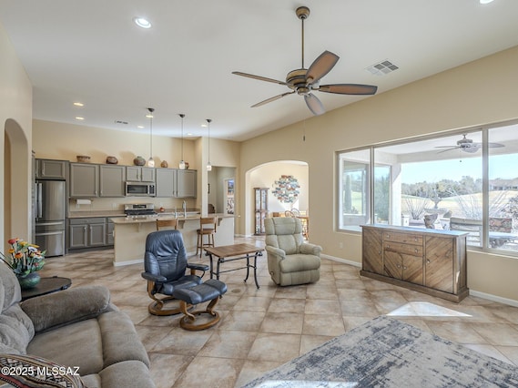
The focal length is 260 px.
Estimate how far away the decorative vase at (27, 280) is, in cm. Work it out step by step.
Endpoints: (19, 284), (40, 277)
Physical span ≈ 19.1 cm
Span in pixels = √((40 − 19)² + (284 − 277)²) = 22 px
Depth = focal length × physical span / span in pixels = 260 × 19.1 / 22 = 225.7 cm
